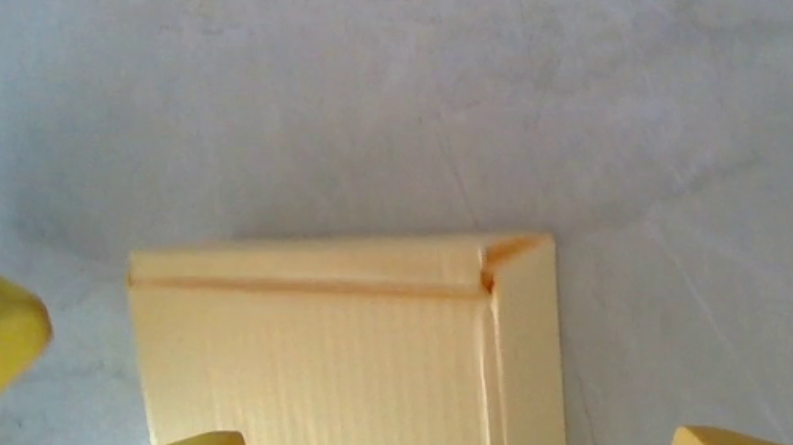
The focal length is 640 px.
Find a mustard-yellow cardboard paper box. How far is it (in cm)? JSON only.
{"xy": [384, 373], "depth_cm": 12.8}
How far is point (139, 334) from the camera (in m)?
0.161
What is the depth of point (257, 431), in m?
0.147
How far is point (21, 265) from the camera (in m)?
0.252
